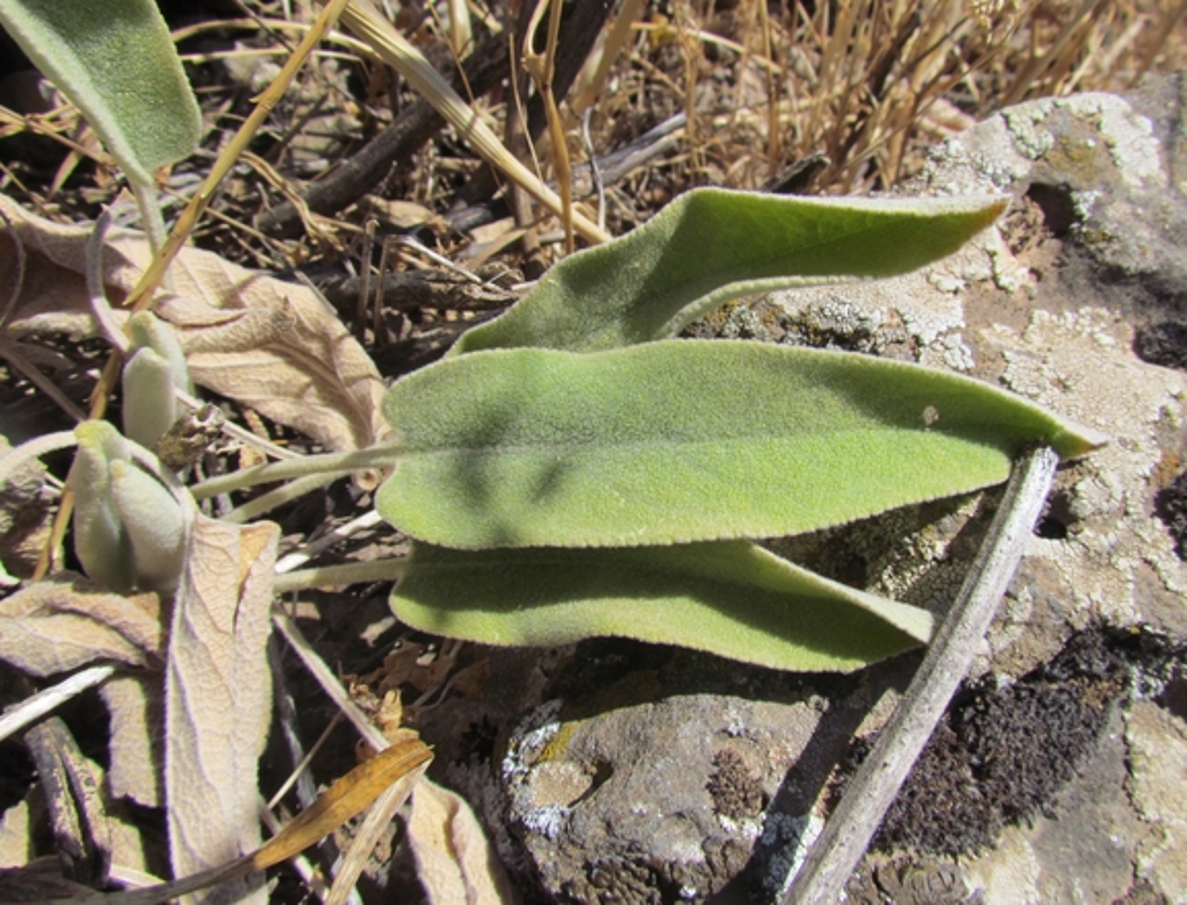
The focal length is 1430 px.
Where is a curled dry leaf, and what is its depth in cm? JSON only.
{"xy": [136, 737], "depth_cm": 14.8}
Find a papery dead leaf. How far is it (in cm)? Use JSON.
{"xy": [346, 799], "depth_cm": 14.1}
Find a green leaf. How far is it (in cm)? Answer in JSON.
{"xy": [686, 445], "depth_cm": 14.4}
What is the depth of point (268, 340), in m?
0.168
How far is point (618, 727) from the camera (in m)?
0.147
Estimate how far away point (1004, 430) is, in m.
0.139
